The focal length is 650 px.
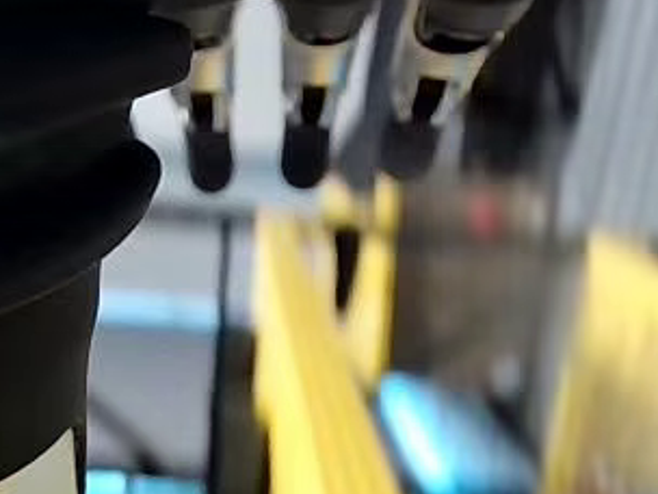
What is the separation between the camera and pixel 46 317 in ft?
0.225

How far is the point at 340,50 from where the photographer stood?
5.02 inches

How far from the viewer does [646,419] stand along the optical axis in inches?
31.78

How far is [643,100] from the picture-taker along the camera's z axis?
108.7cm

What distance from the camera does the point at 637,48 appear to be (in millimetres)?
1116

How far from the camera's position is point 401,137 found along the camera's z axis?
0.478ft

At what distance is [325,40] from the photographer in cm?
11.9

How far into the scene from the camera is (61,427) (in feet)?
0.267

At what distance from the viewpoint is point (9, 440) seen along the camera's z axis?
0.245ft
